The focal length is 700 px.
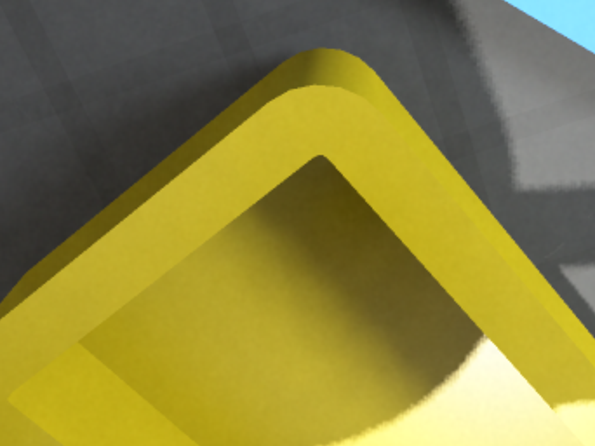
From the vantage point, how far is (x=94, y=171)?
9.9 cm

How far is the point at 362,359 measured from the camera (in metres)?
0.107

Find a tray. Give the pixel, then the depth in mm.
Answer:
[324,364], 108 mm

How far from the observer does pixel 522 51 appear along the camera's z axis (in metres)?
0.088

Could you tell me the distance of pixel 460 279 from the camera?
0.082 metres

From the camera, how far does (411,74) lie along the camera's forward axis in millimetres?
90

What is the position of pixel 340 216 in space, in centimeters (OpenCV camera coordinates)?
(0.6, -0.1, 9.7)

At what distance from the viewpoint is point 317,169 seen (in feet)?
0.308

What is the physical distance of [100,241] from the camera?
0.082 metres

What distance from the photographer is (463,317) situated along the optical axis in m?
0.103
